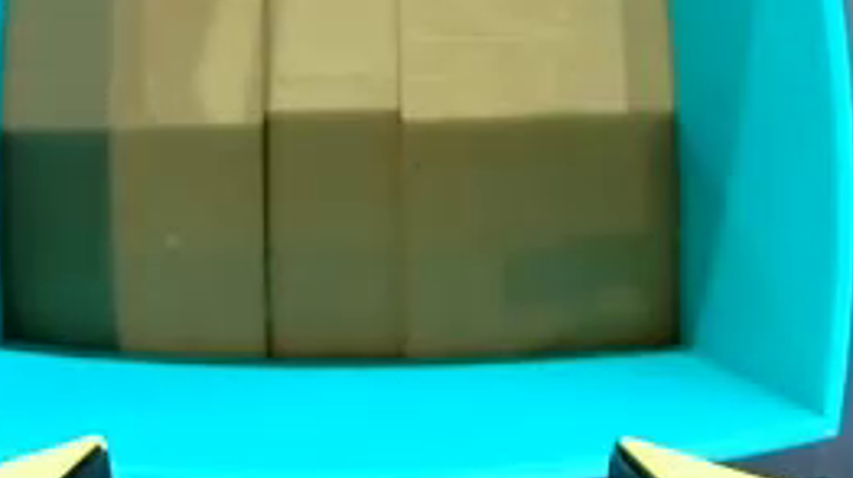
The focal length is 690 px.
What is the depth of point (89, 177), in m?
0.331
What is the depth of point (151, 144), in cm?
33.1
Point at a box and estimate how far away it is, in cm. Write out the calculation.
Position in the image: (336, 141)
Endpoints: (268, 89), (395, 89)
Span in the image = 395 - 268 = 127 px
True span ≈ 6.2 cm
Distance from the camera = focal length * true span / span in the image = 690 * 6.2 / 127 = 33.7 cm
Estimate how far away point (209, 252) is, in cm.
33.1
